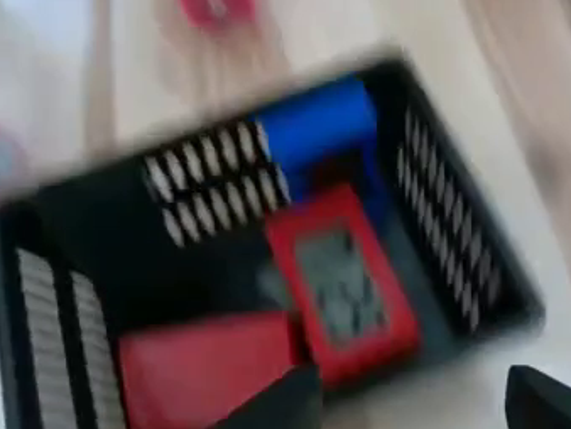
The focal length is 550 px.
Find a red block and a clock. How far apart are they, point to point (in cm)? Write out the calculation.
Red block: pixel (200, 367), depth ≈ 18.5 cm
Clock: pixel (360, 330), depth ≈ 17.8 cm
Difference in the image plane ≈ 5.6 cm
Depth difference = 18.5 - 17.8 = 0.7 cm
Total distance = √(difference in the image plane² + depth difference²) = √(5.6² + 0.7²) = 5.6 cm
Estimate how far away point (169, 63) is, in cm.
27.4
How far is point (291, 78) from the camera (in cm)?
26.2
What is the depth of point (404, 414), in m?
0.198
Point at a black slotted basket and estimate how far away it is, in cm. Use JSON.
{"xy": [120, 238], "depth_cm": 20.4}
